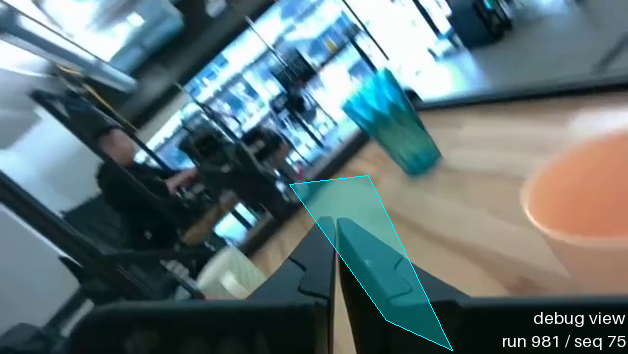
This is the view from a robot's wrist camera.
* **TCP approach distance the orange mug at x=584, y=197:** 9 cm
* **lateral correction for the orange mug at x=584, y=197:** Right: 16 cm
